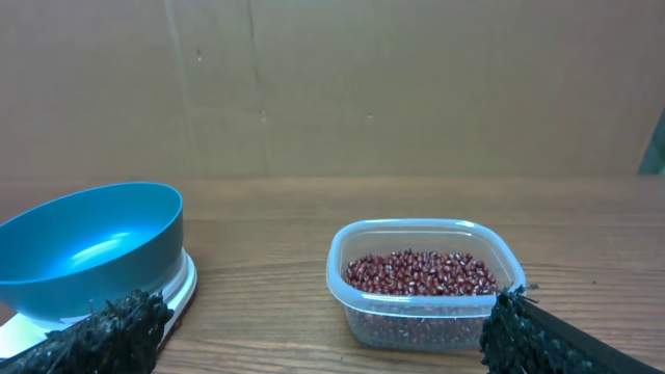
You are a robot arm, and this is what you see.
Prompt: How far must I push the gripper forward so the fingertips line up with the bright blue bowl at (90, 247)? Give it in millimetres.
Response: 236 mm

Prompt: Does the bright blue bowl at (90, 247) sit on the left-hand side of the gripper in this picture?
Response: yes

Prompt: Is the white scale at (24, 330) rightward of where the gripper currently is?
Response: no

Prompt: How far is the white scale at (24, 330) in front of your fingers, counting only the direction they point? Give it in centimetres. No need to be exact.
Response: 15 cm

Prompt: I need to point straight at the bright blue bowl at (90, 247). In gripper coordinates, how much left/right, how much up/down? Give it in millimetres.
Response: left by 267 mm, down by 146 mm

